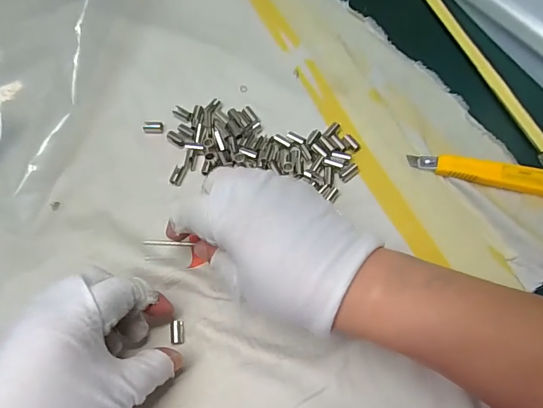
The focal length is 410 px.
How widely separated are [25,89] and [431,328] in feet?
1.158

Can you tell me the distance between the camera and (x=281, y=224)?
0.710 feet

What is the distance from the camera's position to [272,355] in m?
0.255

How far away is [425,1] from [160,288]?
330mm

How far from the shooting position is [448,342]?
19.6 centimetres

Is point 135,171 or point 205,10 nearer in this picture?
point 135,171

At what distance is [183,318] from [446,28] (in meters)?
0.320

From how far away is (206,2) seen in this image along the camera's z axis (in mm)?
400

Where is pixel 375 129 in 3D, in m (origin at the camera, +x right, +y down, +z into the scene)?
(0.082, -0.056, 0.329)

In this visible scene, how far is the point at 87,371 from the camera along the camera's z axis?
200 millimetres

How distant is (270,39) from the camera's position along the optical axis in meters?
0.375

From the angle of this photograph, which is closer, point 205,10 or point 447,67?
point 447,67

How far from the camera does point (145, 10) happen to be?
15.70 inches

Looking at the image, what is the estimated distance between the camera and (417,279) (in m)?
0.206

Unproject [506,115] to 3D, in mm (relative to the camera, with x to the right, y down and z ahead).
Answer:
(184, -67, 323)

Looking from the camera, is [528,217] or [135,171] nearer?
[528,217]

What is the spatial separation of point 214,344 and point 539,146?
0.279 metres

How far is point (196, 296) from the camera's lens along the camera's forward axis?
28.3cm

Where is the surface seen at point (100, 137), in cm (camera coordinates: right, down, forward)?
(-13.6, -5.1, 34.8)

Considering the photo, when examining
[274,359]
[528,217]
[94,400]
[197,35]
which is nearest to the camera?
[94,400]

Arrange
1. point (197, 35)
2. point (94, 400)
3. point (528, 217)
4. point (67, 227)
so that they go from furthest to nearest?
point (197, 35) > point (67, 227) > point (528, 217) > point (94, 400)

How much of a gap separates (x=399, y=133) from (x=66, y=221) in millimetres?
261

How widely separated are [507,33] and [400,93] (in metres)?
0.110
